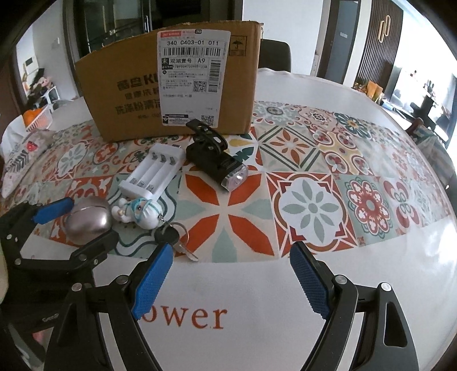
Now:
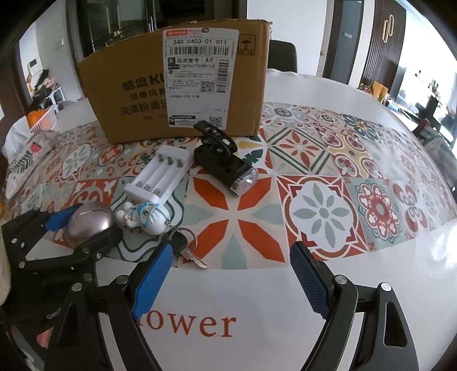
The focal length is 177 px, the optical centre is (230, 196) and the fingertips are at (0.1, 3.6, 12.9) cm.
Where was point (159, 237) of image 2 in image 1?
[152, 232]
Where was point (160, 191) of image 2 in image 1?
[154, 187]
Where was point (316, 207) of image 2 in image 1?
[305, 202]
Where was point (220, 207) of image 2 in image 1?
[212, 203]
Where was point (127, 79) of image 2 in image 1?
[122, 78]
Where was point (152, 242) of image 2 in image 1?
[145, 237]
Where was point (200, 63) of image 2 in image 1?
[192, 64]
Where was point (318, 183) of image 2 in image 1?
[307, 179]
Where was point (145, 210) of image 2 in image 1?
[139, 205]
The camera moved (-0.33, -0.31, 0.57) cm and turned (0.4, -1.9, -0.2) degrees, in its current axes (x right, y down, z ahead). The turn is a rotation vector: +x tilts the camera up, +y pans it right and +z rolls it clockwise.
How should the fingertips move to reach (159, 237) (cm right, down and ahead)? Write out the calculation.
Same point in image 1: (152, 232)
Lens distortion: small
With the camera's turn undone = (152, 232) rotated by (-0.4, 1.9, 0.2) degrees = (159, 233)
Parallax in y = 233 - 237 = -4 px, too small to triangulate
Estimated depth ≈ 14.6 cm
Right of the camera ≈ -6.4 cm
Down from the camera ≈ 3.7 cm
Offset = (right, down, depth) - fingertips = (-6.4, 3.7, 14.6) - (0.1, 3.6, 12.9) = (-6.5, 0.1, 1.7) cm
Would closing now pinch that exact spot? no
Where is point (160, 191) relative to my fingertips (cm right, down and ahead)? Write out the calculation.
Same point in image 1: (154, 187)
Lens distortion: small
With the camera's turn undone = (154, 187) rotated by (-0.4, 1.9, 0.2) degrees = (161, 188)
Parallax in y = 188 - 191 = -3 px, too small to triangulate
Estimated depth ≈ 16.6 cm
Right of the camera ≈ -7.0 cm
Down from the camera ≈ -0.6 cm
Offset = (right, down, depth) - fingertips = (-7.0, -0.6, 16.6) - (0.1, 3.6, 12.9) = (-7.1, -4.2, 3.7) cm
Would closing now pinch that exact spot? no
